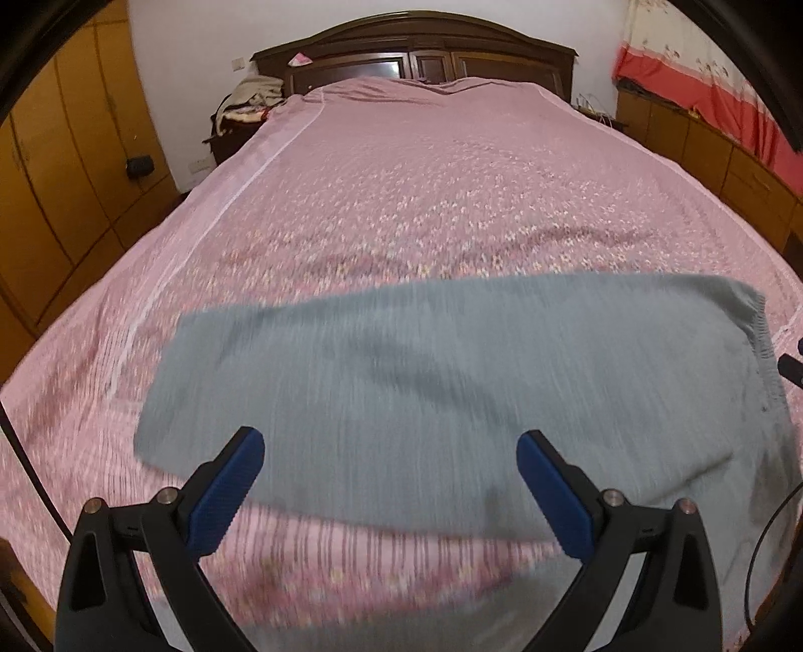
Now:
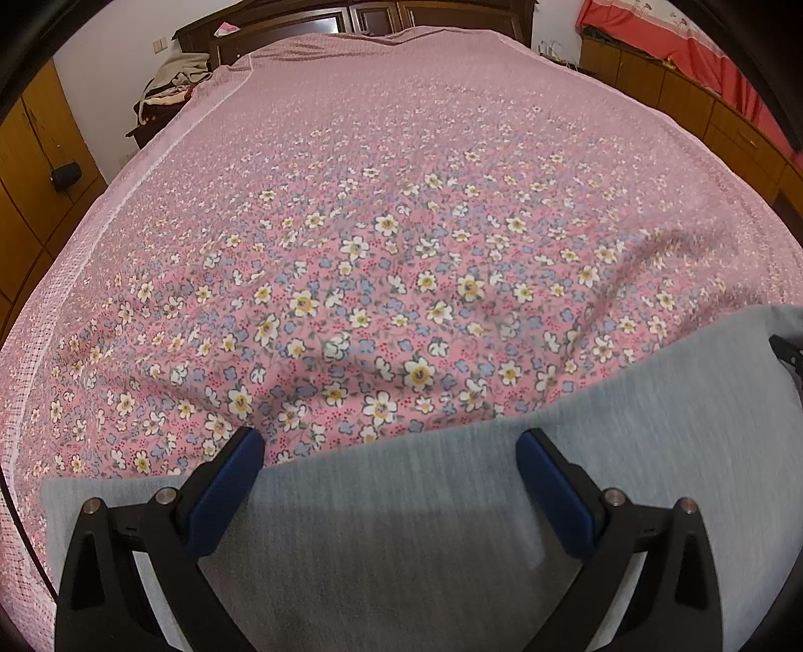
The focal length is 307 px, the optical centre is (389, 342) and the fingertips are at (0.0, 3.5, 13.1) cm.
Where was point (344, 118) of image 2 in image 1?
[404, 163]
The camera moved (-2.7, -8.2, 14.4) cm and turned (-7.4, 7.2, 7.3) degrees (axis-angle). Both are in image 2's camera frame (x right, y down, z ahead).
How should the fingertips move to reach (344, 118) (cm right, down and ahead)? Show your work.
Match in image 1: (404, 163)
Lens distortion: too large to triangulate
Estimated depth: about 22.9 cm
Right of the camera: about -4.2 cm
Down from the camera: about -21.0 cm
Offset = (right, down, depth) - fingertips = (-4.2, -21.0, 22.9) - (0.0, 3.5, 13.1) = (-4.2, -24.5, 9.8) cm
Would closing now pinch that exact spot? no
